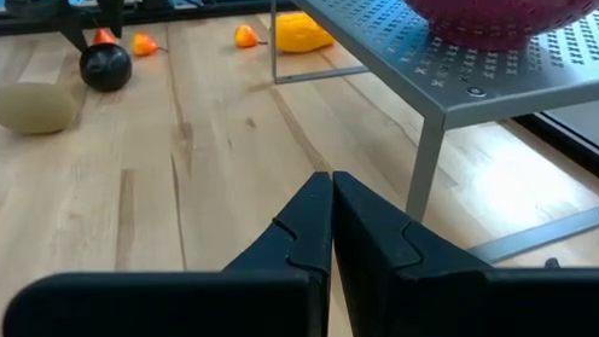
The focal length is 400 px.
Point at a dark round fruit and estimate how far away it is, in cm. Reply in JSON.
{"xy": [105, 60], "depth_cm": 45.3}
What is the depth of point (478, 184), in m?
0.341
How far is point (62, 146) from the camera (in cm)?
37.7
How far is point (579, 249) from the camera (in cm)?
28.2
